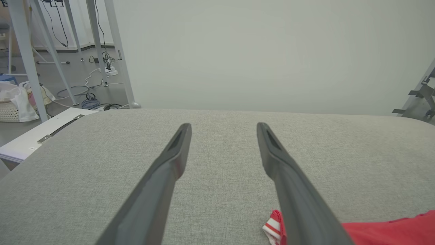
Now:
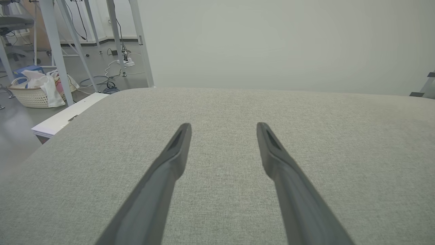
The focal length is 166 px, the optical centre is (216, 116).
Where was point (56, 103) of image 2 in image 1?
[29, 118]
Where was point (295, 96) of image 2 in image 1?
[282, 121]
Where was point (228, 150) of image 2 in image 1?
[210, 197]
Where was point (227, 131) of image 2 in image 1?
[210, 170]
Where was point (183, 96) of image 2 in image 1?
[162, 122]
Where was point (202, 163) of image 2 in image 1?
[180, 216]
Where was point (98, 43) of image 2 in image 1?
[79, 49]
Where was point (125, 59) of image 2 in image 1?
[108, 67]
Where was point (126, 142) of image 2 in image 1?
[93, 187]
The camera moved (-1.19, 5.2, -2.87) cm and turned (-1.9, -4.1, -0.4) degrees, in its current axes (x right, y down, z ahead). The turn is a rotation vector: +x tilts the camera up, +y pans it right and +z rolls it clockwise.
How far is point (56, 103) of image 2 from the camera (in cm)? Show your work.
In image 1: (29, 118)
Lens distortion: too large to triangulate
Depth by eye ≈ 104.6 cm
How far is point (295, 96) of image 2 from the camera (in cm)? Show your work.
In image 1: (282, 121)
Lens distortion: small
With the camera's turn undone = (282, 121) rotated by (1.9, 4.1, 0.4) degrees = (296, 116)
Shift in y = 116 − 96 = 20 px
Pixels from centre = 116 − 116 = 0 px
Depth = (focal length × move down − pixels from centre × move ahead) / shift = (166 × 5.2 − 0 × (-2.87)) / 20 = (863.2 − 0) / 20 = 863.2 / 20 = 43.2 cm
